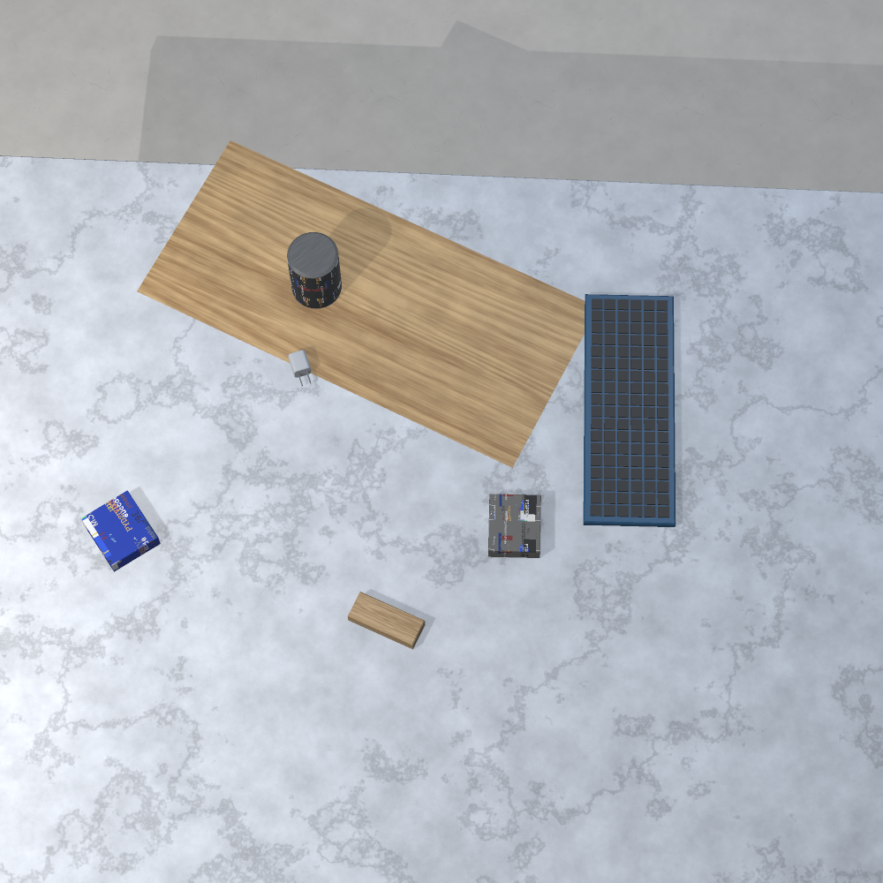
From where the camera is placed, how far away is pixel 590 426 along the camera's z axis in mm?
3430

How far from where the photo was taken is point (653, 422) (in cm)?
342.7

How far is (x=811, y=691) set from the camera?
3.29 meters

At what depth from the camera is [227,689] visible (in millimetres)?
3301

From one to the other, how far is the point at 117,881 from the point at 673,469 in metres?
0.96

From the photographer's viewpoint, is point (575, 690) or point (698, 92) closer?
point (575, 690)

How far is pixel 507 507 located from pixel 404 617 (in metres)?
0.22

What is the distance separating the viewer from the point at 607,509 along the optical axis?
3.38 m

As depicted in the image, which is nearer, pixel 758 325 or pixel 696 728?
pixel 696 728

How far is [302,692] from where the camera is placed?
10.820 feet

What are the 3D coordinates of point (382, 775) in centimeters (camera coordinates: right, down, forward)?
(-8.0, 45.5, 325.3)

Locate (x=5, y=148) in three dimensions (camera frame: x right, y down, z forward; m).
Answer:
(-0.793, -0.533, 4.348)

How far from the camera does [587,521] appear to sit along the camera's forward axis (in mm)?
3375

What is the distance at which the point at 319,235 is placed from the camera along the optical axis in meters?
3.44

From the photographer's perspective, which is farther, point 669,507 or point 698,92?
point 698,92

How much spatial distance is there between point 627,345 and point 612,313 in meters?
0.05

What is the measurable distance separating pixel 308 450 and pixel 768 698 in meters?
0.74

